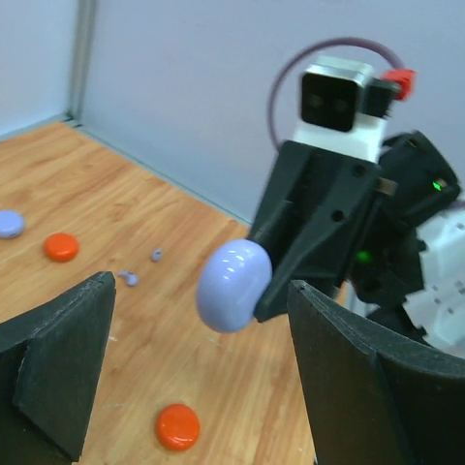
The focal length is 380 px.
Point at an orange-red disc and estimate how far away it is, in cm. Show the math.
Pixel: (177, 426)
Edge pixels: (156, 427), (200, 427)
Apparent size = 200 - 156 = 44 px
Actual size ≈ 4.8 cm
Distance from the camera = focal length × actual size / apparent size = 380 × 4.8 / 44 = 41.5 cm
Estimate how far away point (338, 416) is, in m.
0.090
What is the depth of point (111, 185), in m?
0.729
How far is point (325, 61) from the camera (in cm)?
24.8
